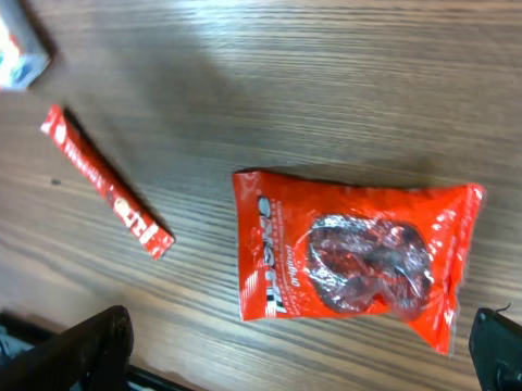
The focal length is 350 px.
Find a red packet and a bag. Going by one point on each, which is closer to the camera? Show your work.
Red packet: pixel (59, 128), depth ≈ 30.3 cm
Bag: pixel (353, 250), depth ≈ 20.9 cm
Compare the depths: 20.9 < 30.3
Answer: bag
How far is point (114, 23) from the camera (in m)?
0.26
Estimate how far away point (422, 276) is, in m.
0.20
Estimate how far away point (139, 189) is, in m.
0.30
